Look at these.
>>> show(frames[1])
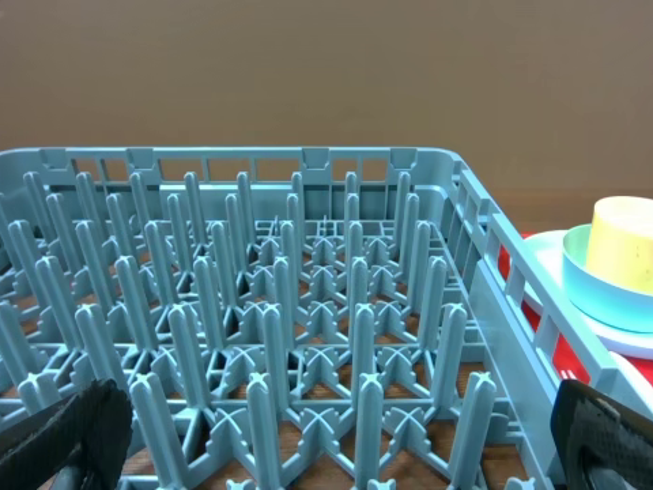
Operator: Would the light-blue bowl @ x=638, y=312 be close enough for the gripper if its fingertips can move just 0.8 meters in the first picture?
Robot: Yes.
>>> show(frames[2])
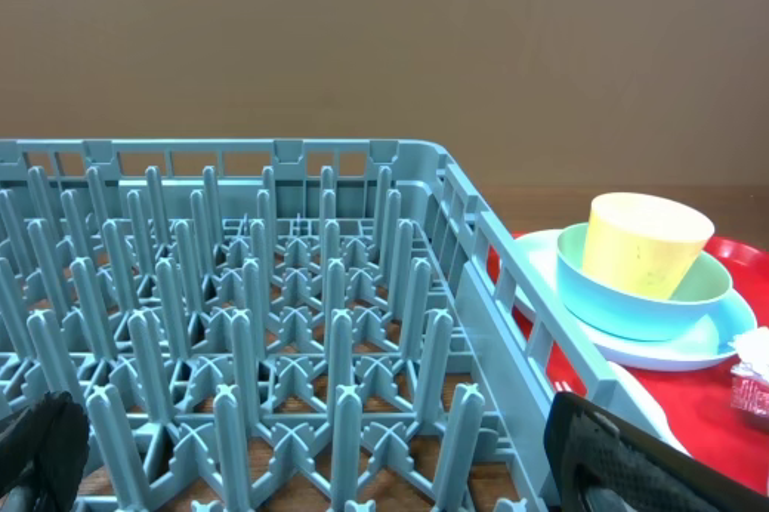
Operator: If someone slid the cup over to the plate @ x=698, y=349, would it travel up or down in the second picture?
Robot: Down.
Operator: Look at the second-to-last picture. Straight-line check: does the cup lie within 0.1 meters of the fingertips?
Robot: No.
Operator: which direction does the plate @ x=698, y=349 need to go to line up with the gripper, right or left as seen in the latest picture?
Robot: Left.
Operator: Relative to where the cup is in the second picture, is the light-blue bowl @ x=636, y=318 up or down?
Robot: Down.
